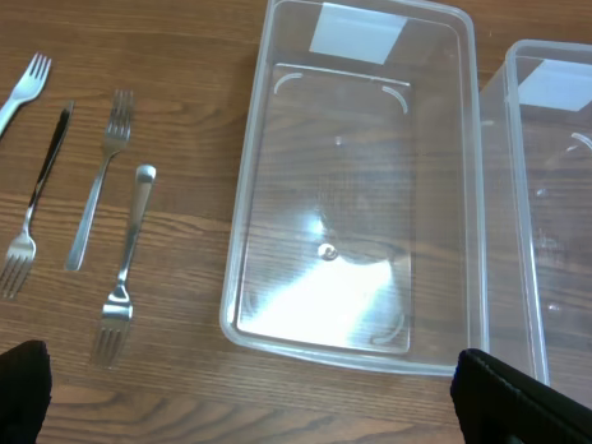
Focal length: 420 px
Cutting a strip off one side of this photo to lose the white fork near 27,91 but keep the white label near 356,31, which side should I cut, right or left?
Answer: left
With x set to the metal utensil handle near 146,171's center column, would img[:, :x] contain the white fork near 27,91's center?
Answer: yes
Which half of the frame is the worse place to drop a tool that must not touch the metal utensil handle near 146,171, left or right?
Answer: left
